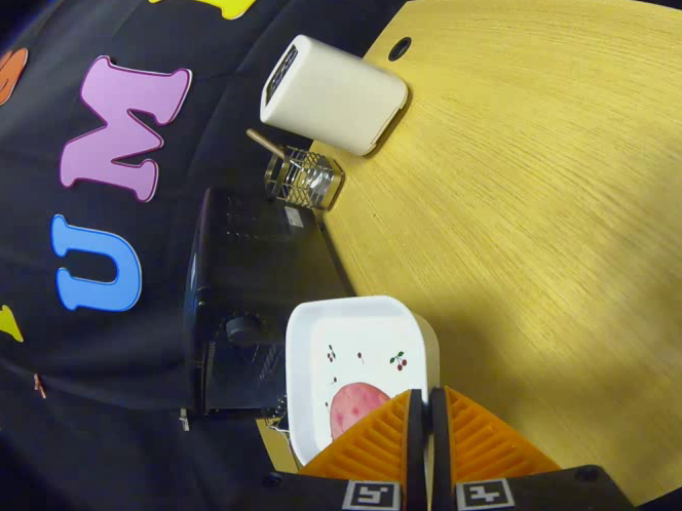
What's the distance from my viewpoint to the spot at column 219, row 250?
about 0.348 m

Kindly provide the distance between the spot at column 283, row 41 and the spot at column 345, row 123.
about 0.485 m

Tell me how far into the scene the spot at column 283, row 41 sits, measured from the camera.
about 0.631 m

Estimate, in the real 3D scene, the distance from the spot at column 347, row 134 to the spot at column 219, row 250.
about 0.218 m

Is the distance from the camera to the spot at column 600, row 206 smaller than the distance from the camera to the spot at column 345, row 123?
yes

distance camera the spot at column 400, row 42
about 0.448 m

